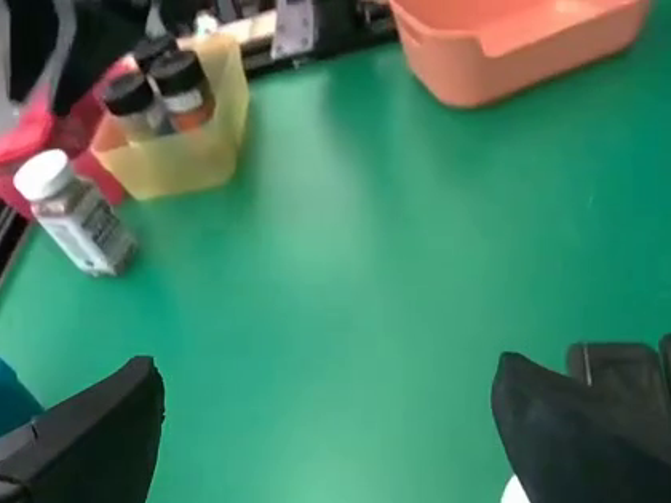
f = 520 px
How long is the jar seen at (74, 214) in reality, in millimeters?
~113 millimeters

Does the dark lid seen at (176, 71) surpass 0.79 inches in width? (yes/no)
yes

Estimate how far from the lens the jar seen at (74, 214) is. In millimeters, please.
~406 millimeters

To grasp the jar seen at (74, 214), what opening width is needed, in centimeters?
~5 centimeters

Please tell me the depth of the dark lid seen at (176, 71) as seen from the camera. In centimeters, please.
~44 centimeters

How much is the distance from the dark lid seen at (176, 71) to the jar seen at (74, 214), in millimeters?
~152 millimeters

